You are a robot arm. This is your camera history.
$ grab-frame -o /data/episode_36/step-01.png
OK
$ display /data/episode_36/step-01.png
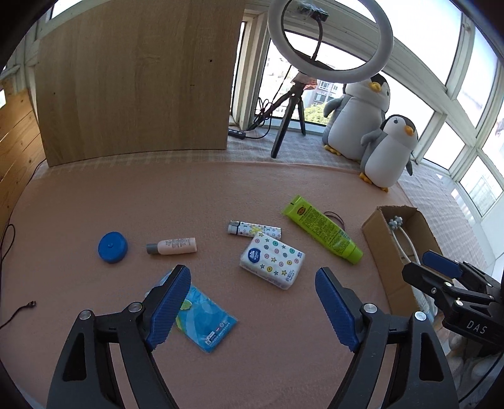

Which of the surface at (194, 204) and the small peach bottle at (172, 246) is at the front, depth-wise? The small peach bottle at (172, 246)
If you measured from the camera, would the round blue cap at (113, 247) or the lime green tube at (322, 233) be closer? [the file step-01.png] The round blue cap
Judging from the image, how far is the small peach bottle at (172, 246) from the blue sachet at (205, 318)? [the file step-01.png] 10.4 cm
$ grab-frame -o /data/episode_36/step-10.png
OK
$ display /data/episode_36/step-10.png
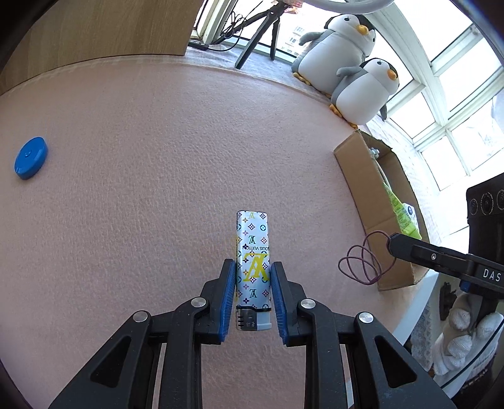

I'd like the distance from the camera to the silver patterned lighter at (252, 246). 12.6 cm
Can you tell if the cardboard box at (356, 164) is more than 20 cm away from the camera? Yes
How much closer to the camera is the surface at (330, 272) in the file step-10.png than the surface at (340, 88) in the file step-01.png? 25.7 cm
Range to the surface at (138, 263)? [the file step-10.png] 12.9 cm
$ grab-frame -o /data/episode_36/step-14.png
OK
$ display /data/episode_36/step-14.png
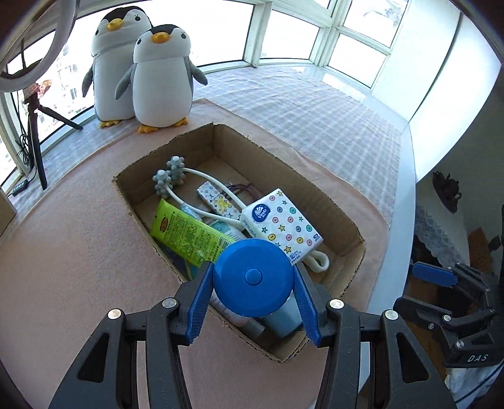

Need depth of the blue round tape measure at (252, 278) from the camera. 10.9 cm
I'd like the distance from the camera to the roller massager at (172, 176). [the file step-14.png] 23.1 cm
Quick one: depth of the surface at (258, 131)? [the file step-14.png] 36.6 cm
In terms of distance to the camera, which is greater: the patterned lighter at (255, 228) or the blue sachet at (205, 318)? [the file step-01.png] The patterned lighter
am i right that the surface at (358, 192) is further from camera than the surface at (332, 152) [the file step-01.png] No
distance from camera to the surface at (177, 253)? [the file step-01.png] 25.0 cm
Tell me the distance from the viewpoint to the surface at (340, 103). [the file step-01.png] 44.8 cm
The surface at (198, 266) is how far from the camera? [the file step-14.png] 17.6 cm
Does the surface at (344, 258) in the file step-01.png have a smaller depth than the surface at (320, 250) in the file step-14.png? No
